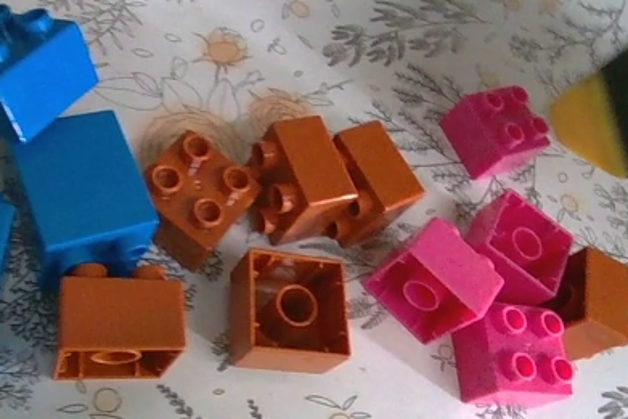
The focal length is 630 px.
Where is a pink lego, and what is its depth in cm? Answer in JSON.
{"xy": [436, 283], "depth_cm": 20.0}
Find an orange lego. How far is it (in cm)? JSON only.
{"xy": [121, 325], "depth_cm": 15.7}
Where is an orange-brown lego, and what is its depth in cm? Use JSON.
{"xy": [289, 317], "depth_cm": 19.3}
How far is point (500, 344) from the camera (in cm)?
20.8
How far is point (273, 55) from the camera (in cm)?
25.9
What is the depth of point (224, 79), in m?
0.244
